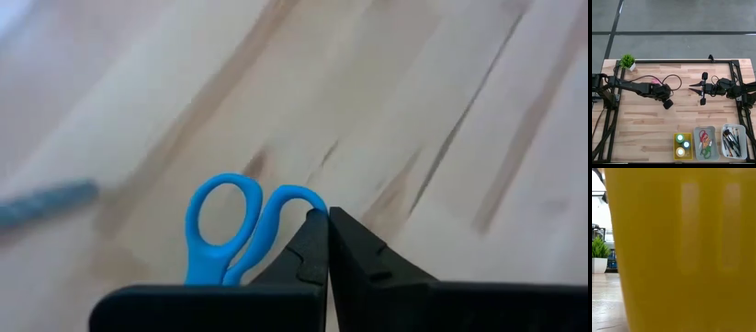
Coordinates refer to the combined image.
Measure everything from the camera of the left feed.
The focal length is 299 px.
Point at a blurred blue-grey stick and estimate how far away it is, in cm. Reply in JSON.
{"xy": [46, 205], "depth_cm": 13.6}
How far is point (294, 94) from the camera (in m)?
0.168
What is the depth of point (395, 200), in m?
0.165
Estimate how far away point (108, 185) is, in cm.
14.6
